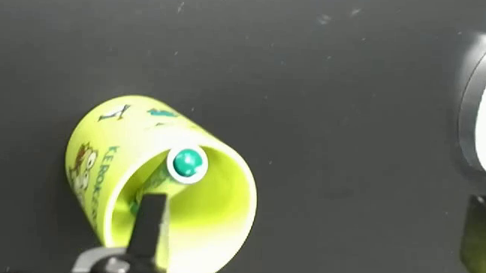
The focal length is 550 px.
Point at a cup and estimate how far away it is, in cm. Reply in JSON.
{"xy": [125, 137], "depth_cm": 29.1}
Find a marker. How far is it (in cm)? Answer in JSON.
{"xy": [182, 169], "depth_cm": 29.7}
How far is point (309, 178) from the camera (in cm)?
44.4
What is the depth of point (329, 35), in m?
0.405
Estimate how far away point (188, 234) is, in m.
0.326
